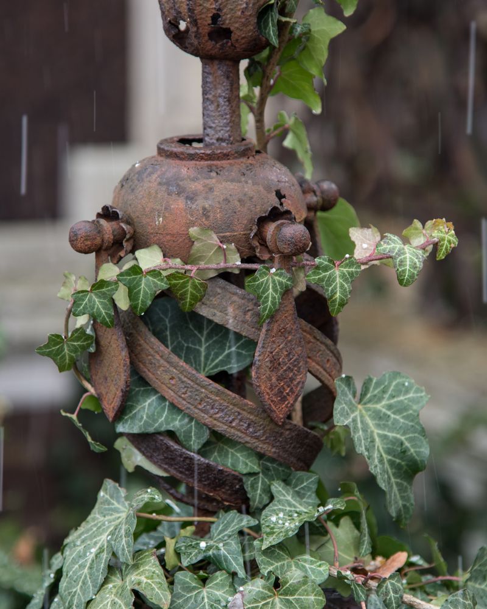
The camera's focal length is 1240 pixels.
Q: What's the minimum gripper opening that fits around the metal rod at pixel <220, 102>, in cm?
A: 2.2 cm
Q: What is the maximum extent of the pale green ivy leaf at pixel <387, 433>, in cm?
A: 8.6 cm
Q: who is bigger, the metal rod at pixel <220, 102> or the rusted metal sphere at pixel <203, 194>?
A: the rusted metal sphere
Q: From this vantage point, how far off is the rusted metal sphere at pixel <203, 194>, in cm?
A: 70.5 cm
